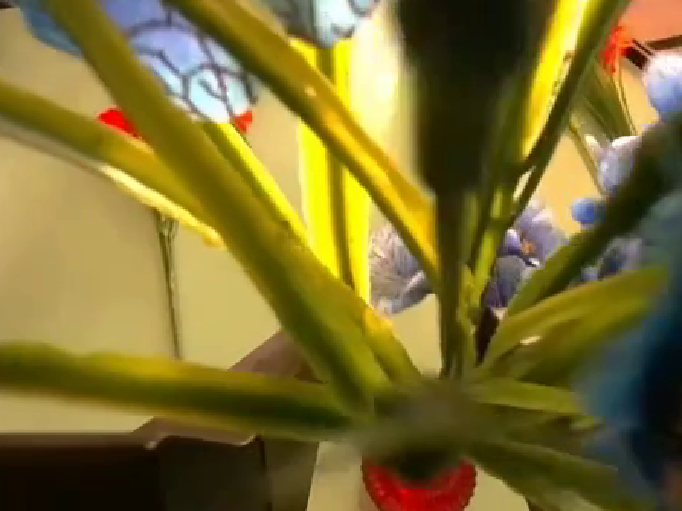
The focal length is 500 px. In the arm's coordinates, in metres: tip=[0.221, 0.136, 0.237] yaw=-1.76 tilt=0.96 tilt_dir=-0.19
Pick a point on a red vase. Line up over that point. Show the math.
Red vase: at (429, 504)
Spot straight below the gripper: (387, 497)
Offset right in the image ≈ 0.017 m
Offset up in the image ≈ -0.015 m
Image right, in the arm's axes = (cos(yaw), sin(yaw)) = (cos(-1.76), sin(-1.76)) = (-0.188, -0.982)
Image up, in the arm's axes = (-sin(yaw), cos(yaw)) = (0.982, -0.188)
Move = offset right · image right + offset up · image up = 0.017 · (-0.188, -0.982) + (-0.015) · (0.982, -0.188) = (-0.018, -0.014) m
New position = tip + move = (0.221, 0.136) + (-0.018, -0.014) = (0.203, 0.122) m
Distance to move = √((-0.018)² + (-0.014)²) = 0.023 m
Lined up before the move (within 0.02 m)? 0.023 ≥ 0.02, so no
